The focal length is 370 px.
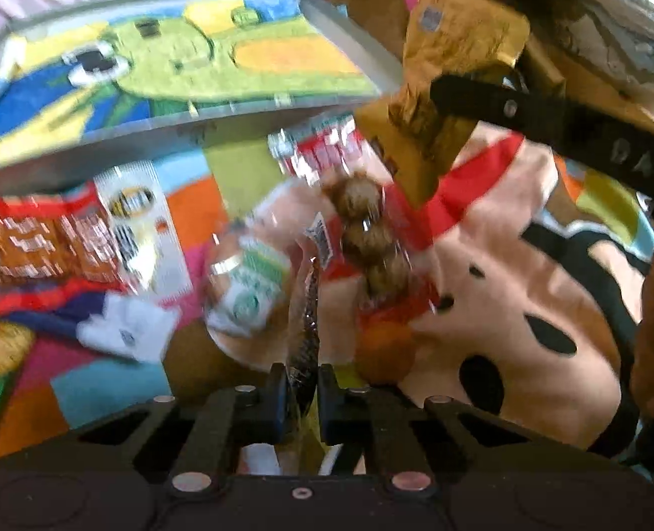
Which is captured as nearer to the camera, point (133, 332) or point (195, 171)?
point (133, 332)

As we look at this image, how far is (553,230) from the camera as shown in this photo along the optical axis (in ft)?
0.79

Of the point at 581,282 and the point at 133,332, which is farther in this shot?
the point at 581,282

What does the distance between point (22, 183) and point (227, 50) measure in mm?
223

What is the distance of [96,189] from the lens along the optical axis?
18.2 cm

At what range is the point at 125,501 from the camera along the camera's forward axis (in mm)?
46

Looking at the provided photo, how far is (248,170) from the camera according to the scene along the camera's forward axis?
23.3 centimetres

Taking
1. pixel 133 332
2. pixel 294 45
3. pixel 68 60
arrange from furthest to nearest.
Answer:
pixel 294 45, pixel 68 60, pixel 133 332

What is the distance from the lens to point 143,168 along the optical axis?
7.74 inches

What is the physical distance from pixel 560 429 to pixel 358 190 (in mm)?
211

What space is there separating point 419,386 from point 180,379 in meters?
0.14

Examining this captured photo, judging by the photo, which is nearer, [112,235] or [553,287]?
[112,235]

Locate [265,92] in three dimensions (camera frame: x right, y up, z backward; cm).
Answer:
(-4.7, 13.9, -27.6)

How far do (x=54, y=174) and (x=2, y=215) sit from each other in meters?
0.04

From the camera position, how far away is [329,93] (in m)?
0.30

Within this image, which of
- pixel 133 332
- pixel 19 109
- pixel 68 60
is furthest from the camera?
pixel 68 60

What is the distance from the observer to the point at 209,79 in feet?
0.89

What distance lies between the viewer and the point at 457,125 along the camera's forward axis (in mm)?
151

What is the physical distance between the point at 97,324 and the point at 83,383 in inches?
1.49

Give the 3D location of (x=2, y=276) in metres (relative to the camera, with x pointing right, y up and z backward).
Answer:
(-0.161, -0.003, -0.135)

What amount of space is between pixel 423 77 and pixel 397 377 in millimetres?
167

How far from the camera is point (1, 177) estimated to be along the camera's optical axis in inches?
5.79

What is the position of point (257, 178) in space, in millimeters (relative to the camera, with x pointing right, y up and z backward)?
(-44, 56, -233)
